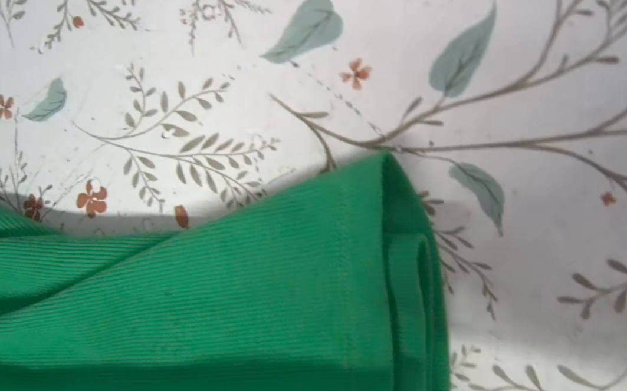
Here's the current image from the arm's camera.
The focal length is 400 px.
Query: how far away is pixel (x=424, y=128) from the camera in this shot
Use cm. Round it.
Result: 14 cm
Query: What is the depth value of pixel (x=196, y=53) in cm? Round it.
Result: 17 cm
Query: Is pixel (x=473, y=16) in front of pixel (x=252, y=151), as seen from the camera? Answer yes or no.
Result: yes
